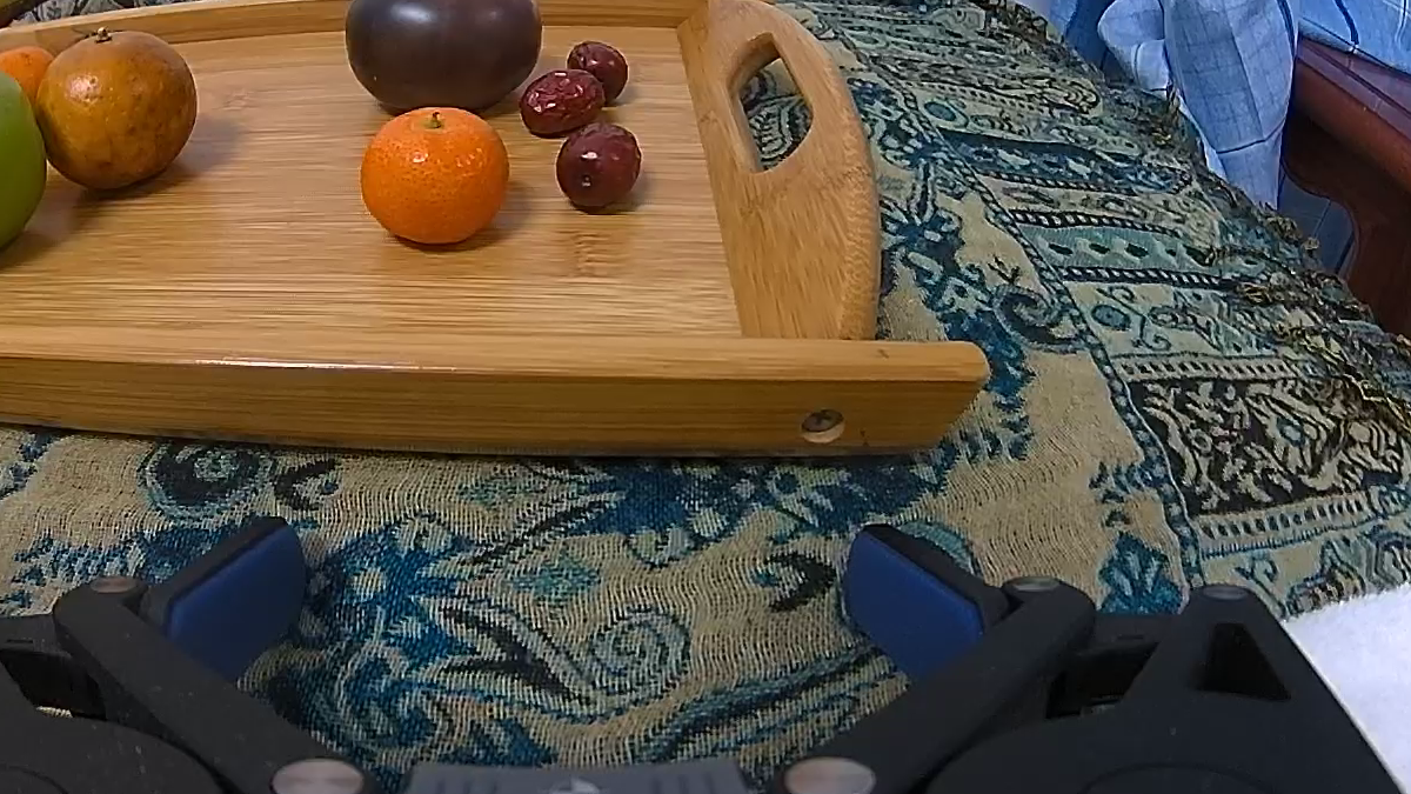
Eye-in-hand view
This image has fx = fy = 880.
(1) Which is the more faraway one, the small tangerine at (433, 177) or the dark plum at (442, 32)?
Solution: The dark plum is further.
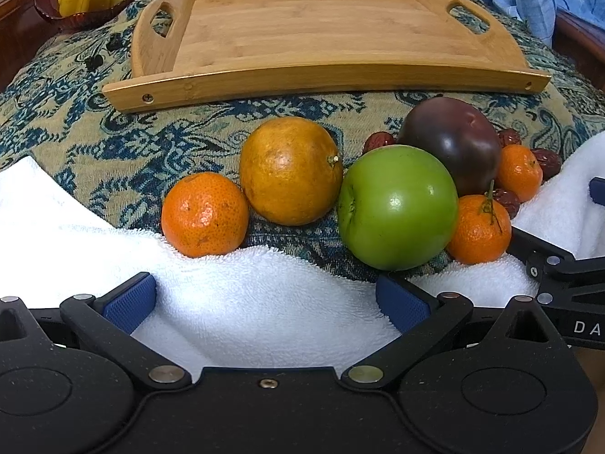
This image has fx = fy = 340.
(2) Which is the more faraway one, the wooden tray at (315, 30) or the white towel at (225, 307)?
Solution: The wooden tray is further.
